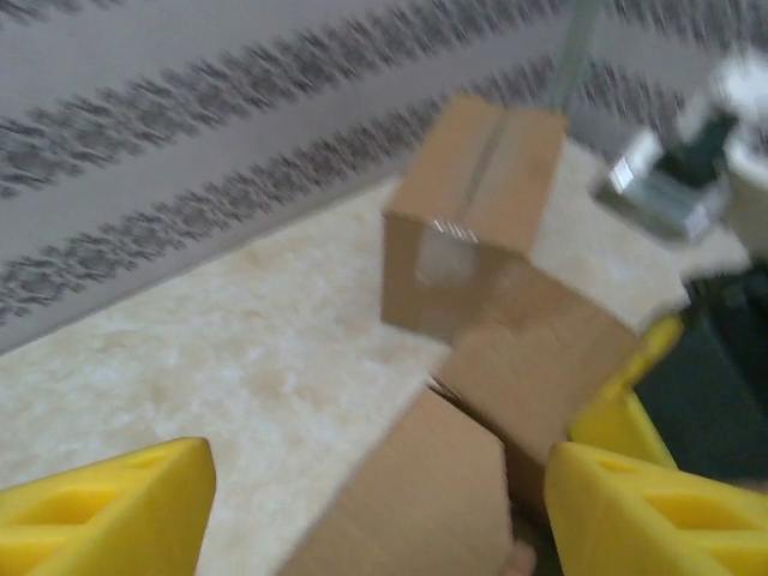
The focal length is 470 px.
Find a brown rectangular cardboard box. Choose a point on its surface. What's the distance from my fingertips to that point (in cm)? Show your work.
Where the fingertips would meet: at (380, 464), depth ≈ 9.4 cm
Brown rectangular cardboard box: at (462, 216), depth ≈ 41.8 cm
Ahead = object depth - fingertip depth = 41.8 - 9.4 = 32.4 cm
Right of the fingertips ≈ 7.6 cm
Down from the fingertips ≈ -10.1 cm
Distance = √(ahead² + right² + down²) = √(32.4² + 7.6² + (-10.1)²) = 34.8 cm
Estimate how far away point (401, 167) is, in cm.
72.0
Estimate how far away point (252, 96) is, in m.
0.518
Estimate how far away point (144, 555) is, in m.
0.068
